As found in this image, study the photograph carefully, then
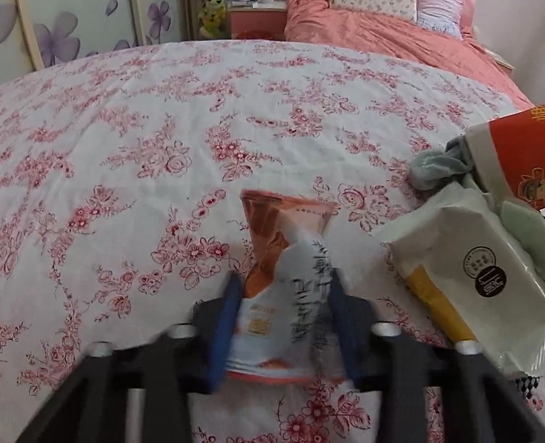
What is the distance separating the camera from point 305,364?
0.327 feet

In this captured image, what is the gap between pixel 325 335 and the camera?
4.06 inches

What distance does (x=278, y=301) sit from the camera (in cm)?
10.5

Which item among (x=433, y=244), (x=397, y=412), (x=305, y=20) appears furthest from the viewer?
(x=305, y=20)

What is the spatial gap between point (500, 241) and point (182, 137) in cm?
21.3

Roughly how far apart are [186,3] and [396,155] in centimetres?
238.4

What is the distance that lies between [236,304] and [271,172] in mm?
96

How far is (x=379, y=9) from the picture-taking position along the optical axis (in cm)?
143.5

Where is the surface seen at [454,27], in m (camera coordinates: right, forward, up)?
(1.388, 1.426, 1.487)

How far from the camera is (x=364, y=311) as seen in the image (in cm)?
8.9

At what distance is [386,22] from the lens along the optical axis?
1356 millimetres

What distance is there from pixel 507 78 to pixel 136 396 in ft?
6.897

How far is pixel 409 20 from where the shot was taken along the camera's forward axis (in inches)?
57.03

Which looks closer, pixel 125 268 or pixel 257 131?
pixel 125 268

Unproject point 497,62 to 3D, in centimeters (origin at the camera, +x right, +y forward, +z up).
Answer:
(187.5, 149.3, 131.6)

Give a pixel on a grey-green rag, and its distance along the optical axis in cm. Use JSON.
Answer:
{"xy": [437, 168], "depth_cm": 15.5}

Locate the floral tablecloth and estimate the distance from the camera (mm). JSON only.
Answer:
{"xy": [105, 166], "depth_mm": 176}

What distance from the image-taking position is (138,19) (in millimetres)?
1152

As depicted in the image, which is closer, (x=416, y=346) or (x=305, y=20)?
(x=416, y=346)
